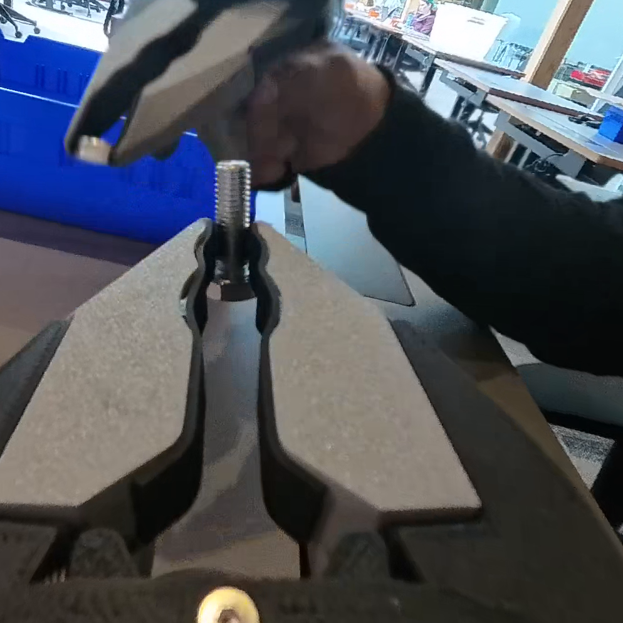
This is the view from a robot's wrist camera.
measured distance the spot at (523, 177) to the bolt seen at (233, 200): 31.0 centimetres
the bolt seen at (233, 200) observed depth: 12.8 centimetres
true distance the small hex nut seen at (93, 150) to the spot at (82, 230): 25.4 centimetres
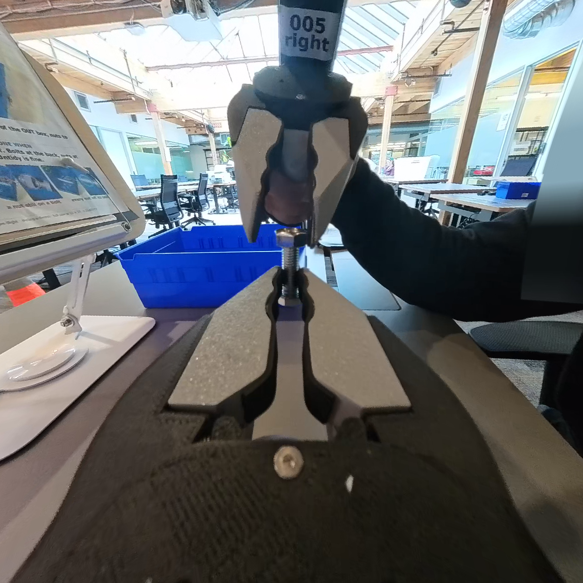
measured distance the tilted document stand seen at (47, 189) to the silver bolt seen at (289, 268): 29.9 centimetres
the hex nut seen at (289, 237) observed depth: 12.4 centimetres
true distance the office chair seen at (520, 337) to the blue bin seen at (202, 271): 53.4 centimetres
